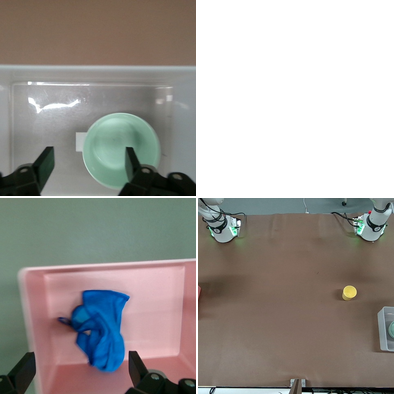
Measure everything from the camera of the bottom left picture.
(1) How far apart sideways are the gripper tips and the pink bin at pixel (156, 280), and in what direction (cm)?
Solution: right by 15.2
(2) lateral delta fingertips to the blue rag at pixel (101, 329)
Answer in cm.
Solution: right by 3.2
(3) How far must the end effector move forward until its tips are level with the blue rag at pixel (101, 329) (cm)? Number only.
Solution: 15.9
(4) Camera frame question: should the TCP go up or down to point at the pink bin at pixel (156, 280)?
Solution: up
